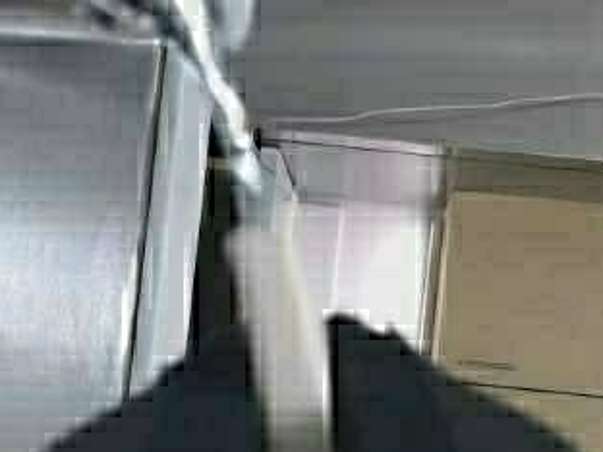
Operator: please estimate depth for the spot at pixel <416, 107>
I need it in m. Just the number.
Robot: 1.7
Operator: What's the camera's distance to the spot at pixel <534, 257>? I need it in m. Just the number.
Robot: 1.9
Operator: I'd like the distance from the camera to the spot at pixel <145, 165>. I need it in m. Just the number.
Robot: 0.8
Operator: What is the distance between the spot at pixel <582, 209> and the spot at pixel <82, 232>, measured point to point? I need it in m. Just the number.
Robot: 1.3
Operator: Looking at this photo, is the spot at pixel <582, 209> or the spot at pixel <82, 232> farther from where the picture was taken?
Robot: spot at pixel <582, 209>
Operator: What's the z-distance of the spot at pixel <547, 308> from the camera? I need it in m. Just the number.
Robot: 1.9
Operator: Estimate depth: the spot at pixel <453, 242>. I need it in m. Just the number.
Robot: 1.9
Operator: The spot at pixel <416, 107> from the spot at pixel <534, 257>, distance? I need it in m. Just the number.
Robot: 0.3
